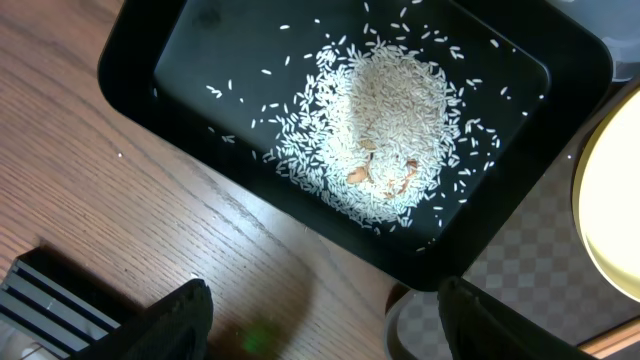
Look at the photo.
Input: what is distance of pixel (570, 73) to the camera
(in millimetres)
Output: The camera is 209 mm from pixel (570, 73).
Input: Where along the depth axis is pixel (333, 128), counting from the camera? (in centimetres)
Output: 23.7 cm, roughly.
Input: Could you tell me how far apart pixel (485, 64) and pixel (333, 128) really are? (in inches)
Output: Around 4.5 in, point to point.
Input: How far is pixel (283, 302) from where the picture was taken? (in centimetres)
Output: Estimated at 27.5 cm.
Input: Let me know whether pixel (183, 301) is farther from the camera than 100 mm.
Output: No.
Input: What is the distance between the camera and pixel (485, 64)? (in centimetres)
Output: Approximately 22.4 cm.
